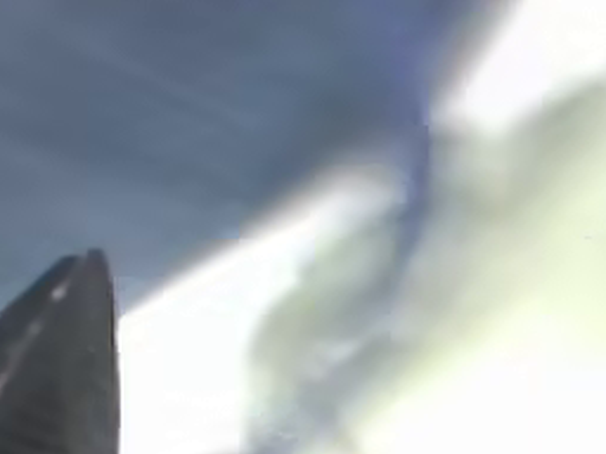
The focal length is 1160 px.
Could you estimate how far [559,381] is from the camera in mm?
294

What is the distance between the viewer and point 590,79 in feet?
0.976

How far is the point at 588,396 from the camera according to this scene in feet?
0.955

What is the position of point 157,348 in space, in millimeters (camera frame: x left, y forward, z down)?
(42, 349, 35)

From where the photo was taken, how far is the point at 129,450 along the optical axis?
0.350m

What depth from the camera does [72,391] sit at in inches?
4.18

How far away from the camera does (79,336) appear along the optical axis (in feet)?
0.350

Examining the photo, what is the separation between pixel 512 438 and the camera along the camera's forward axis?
30.0cm

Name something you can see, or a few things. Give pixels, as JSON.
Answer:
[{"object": "blurred lunch box", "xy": [226, 8]}]

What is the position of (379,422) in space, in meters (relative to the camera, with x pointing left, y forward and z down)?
(-0.021, 0.314, 0.051)

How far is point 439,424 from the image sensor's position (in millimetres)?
308
